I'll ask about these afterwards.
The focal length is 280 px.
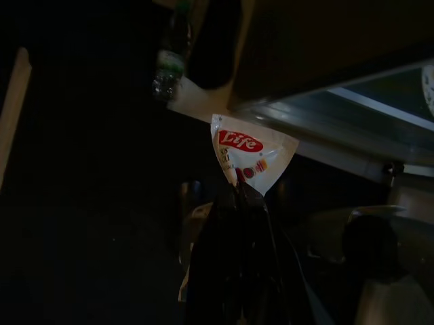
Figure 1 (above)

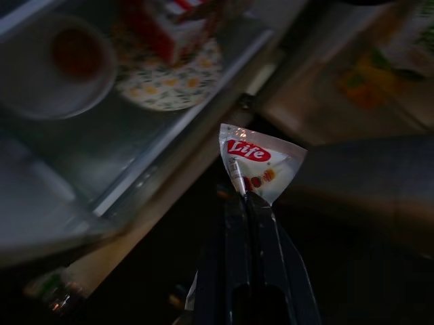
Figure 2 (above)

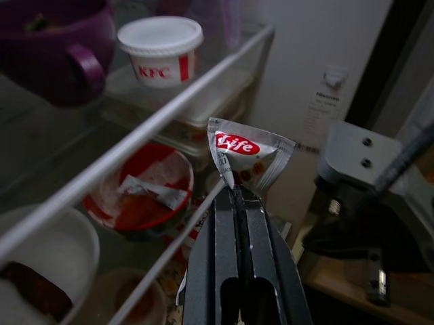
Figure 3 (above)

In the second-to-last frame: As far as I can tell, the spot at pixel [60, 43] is 30.7 cm from the camera.
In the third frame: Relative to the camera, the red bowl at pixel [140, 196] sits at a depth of 28.2 cm.
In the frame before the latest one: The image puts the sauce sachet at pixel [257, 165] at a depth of 12.3 cm.
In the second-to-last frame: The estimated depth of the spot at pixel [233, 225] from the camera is 8.4 cm.
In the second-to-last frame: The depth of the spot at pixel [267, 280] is 6.6 cm.
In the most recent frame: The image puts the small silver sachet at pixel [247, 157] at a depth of 11.8 cm.
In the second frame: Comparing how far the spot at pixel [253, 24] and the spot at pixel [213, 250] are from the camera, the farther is the spot at pixel [253, 24].
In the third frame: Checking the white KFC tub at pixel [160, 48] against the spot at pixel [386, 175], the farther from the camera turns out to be the white KFC tub at pixel [160, 48].
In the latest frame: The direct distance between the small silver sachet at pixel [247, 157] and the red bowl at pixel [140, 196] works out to 19.3 cm.
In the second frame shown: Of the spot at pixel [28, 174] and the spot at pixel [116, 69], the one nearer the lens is the spot at pixel [28, 174].
